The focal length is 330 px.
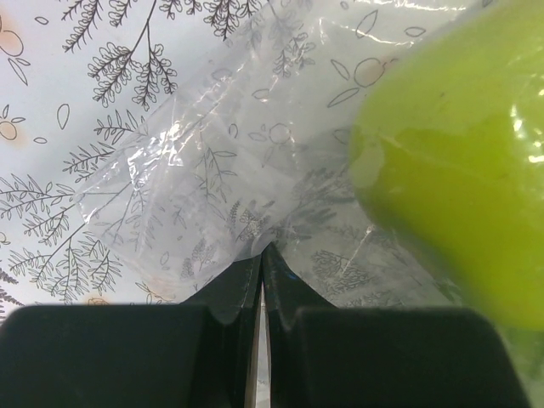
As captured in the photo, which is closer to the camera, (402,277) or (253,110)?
(253,110)

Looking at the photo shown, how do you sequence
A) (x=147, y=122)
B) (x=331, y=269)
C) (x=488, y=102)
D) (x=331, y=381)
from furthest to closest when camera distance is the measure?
(x=331, y=269), (x=147, y=122), (x=488, y=102), (x=331, y=381)

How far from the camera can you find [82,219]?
159mm

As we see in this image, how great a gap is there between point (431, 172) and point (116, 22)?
0.367 ft

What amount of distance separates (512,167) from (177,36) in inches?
4.15

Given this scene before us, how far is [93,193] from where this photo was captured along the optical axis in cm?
15.1

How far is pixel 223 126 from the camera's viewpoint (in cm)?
12.6

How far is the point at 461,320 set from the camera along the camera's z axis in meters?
0.03

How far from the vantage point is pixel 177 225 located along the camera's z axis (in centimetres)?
15.3

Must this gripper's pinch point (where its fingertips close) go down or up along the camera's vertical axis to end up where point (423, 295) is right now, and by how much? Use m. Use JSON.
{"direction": "down", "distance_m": 0.022}

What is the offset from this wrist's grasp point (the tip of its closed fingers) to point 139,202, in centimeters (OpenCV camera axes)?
(-5.5, -2.0, 0.0)

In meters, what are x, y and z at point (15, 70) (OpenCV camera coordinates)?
(-0.096, -0.053, 0.127)

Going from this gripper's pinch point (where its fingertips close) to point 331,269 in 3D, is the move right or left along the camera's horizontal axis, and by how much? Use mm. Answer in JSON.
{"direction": "right", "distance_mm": 32}

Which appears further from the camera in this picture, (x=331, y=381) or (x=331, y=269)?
(x=331, y=269)

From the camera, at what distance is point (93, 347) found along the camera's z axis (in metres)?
0.03

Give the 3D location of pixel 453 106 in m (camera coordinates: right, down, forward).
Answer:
(0.042, -0.023, 0.074)

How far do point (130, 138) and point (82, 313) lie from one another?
115 millimetres

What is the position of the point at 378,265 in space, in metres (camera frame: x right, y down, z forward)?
(0.050, 0.026, 0.148)

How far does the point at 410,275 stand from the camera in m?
0.15

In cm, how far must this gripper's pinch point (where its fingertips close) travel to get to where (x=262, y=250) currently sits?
2.2

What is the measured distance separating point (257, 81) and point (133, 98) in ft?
0.16

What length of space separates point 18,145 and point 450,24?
0.17 m

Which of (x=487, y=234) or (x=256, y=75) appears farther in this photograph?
(x=256, y=75)

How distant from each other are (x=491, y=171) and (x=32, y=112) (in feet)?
0.53

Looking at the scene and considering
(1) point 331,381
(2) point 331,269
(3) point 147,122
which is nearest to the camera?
(1) point 331,381

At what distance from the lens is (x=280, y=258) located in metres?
0.12

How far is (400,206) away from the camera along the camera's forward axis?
0.09m
